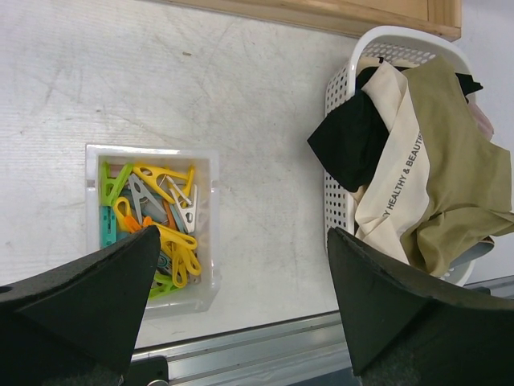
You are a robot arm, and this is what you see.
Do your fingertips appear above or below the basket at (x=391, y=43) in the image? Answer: In the image, the fingertips are below the basket at (x=391, y=43).
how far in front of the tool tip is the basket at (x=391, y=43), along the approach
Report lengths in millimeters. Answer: I'd say 335 millimeters.
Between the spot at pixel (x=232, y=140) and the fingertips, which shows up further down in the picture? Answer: The fingertips are further down in the picture.
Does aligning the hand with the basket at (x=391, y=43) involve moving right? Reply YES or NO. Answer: YES.
